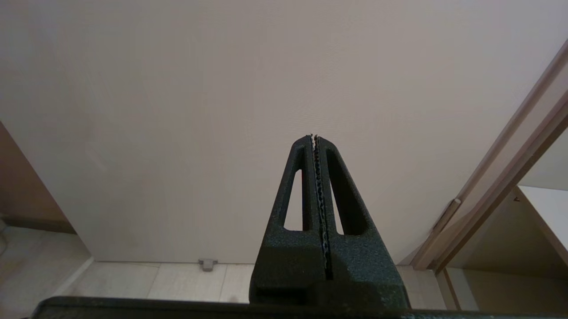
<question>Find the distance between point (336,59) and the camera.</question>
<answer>~31.0 cm.</answer>
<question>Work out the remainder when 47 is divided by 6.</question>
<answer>The remainder is 5</answer>
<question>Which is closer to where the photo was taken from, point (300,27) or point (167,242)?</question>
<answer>Point (300,27).</answer>
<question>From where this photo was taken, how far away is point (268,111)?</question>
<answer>~35.0 cm.</answer>
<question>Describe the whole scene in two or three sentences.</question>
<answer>A dark gripper with two closed, tapered fingers points toward a large, plain, pale panel that looks like a door. Light-coloured flooring runs along the bottom, with a small grey object on it near the panel's lower edge. On the right are a brownish frame and part of a pale shelf.</answer>
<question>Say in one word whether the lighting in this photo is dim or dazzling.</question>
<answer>Dim</answer>
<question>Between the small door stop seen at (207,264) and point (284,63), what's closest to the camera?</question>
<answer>Point (284,63).</answer>
